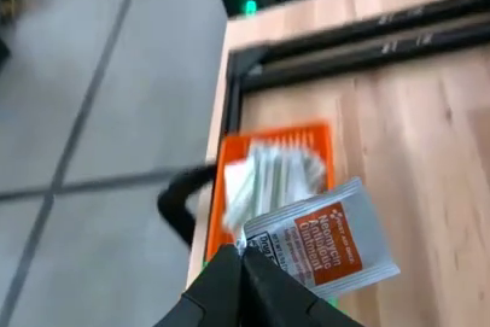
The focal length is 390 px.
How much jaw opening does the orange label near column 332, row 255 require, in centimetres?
1.4 cm
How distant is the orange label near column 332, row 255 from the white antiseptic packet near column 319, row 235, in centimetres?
0.7 cm
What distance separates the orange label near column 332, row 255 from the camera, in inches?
4.3 in
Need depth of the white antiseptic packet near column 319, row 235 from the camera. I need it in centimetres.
10.9 cm
